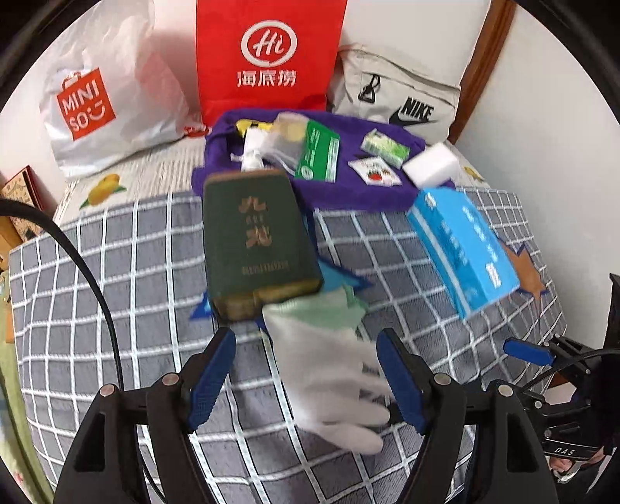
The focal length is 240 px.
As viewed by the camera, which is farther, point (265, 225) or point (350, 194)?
point (350, 194)

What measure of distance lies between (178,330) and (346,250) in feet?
0.592

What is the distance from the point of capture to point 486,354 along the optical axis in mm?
210

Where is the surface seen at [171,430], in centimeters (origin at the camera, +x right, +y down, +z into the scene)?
(-3.7, 4.5, 4.7)

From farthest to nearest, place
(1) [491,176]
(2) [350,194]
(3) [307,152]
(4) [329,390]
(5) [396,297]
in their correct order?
(1) [491,176], (3) [307,152], (2) [350,194], (5) [396,297], (4) [329,390]

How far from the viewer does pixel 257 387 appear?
16.7 cm

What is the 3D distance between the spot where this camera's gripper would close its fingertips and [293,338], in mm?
35

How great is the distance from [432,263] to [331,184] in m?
0.156

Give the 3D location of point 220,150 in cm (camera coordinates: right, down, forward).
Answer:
(-10.6, -14.8, 25.5)

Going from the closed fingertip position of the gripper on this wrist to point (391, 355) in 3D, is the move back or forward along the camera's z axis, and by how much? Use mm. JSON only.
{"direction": "back", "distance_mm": 38}

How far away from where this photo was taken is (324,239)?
24.9cm

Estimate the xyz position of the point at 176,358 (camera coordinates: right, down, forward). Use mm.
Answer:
(-105, 72, 163)

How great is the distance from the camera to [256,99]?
32.1cm

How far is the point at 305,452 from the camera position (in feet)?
0.475

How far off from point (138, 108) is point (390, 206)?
36.9 cm

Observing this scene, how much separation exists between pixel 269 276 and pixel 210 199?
0.086m

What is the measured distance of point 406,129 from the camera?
397mm

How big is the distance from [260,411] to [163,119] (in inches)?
15.51

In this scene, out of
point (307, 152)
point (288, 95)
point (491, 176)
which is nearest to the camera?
point (307, 152)

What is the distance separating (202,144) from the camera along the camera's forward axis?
0.314 meters

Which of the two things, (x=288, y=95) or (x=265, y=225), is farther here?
(x=288, y=95)

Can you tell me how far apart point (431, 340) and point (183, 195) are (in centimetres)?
30.7

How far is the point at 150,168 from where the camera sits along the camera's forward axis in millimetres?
272

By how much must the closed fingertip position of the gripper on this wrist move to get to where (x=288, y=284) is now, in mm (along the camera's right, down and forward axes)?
(-11, -25, 22)

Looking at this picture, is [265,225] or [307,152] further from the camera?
[307,152]

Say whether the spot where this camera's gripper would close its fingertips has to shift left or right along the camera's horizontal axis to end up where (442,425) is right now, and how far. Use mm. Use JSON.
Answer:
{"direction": "right", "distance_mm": 39}

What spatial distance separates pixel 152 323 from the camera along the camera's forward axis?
0.174m
